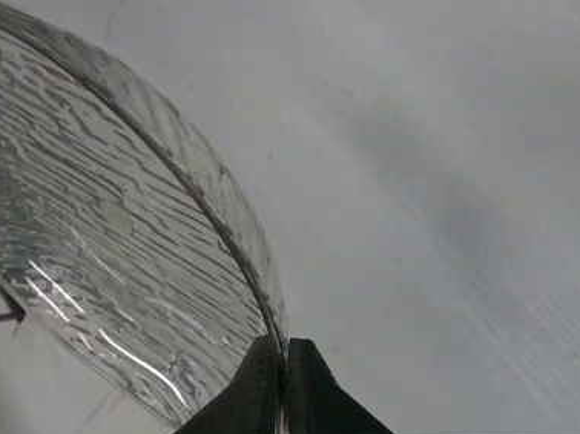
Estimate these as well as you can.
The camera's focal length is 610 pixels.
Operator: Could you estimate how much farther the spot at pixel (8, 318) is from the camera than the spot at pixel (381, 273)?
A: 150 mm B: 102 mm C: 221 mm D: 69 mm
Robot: C
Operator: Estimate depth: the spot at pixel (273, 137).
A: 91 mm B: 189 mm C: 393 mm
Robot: C
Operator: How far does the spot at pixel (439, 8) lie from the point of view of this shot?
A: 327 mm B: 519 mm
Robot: A
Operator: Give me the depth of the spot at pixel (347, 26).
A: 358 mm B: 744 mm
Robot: A
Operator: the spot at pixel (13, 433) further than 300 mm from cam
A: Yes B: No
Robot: A
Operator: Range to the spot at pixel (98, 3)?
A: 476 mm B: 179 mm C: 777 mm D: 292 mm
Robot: A
